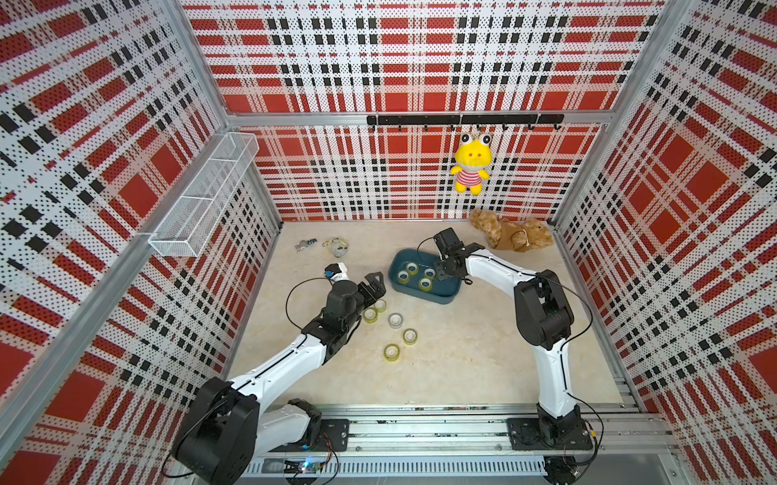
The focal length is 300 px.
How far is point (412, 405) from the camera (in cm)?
80.7
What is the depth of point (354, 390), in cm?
83.0
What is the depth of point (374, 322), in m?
0.952
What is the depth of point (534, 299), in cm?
56.0
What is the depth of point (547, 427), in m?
0.654
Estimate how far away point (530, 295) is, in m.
0.559
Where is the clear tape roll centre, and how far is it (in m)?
(395, 320), 0.953 m
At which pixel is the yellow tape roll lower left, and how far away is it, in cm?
(391, 353), 89.0 cm
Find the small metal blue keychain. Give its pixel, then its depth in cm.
(303, 244), 114.5 cm
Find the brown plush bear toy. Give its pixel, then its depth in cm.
(500, 235), 107.9 cm
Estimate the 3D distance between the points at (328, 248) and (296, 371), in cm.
63.6
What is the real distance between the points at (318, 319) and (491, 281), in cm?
40.0
